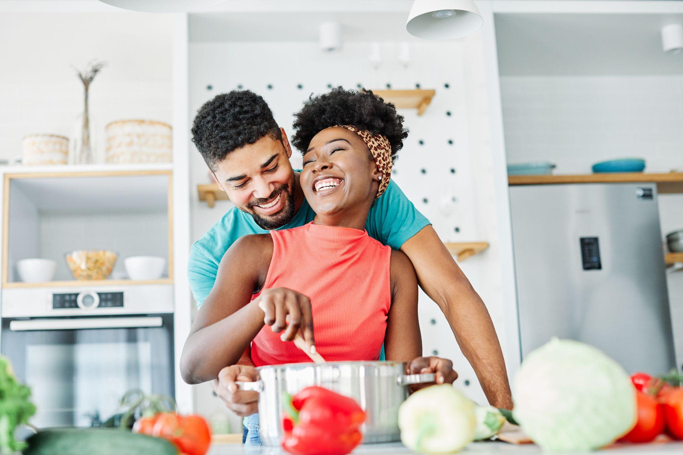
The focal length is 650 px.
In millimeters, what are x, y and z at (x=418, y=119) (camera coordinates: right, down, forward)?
(384, -541, 3271)

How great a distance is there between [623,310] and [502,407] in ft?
7.28

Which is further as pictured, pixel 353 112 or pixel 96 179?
pixel 96 179

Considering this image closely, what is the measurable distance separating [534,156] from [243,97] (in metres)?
2.57

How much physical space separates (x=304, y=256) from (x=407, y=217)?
34 centimetres

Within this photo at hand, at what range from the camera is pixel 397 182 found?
126 inches

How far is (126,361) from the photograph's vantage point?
2.64m

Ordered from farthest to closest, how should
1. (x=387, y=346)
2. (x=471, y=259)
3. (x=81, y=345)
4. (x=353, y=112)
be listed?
(x=471, y=259) → (x=81, y=345) → (x=353, y=112) → (x=387, y=346)

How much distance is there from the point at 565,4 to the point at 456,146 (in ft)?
2.72

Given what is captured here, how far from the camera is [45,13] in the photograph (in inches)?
112

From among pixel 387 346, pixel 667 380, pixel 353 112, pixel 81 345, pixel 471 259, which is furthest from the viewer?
pixel 471 259

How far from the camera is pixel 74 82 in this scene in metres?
3.33

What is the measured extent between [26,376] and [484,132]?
2.23 m

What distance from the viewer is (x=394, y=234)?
142cm

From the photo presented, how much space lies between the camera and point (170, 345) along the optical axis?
105 inches

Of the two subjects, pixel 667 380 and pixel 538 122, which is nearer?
pixel 667 380

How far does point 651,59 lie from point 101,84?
295cm

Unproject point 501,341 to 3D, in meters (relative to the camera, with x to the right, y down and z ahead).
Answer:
(0.70, 0.50, 2.84)

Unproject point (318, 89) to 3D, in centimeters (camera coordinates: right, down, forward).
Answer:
(-11, -69, 326)

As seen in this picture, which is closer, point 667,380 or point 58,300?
point 667,380

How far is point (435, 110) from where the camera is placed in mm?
3291

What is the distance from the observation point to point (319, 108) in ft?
4.91

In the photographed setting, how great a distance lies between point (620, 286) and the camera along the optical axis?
3070 millimetres
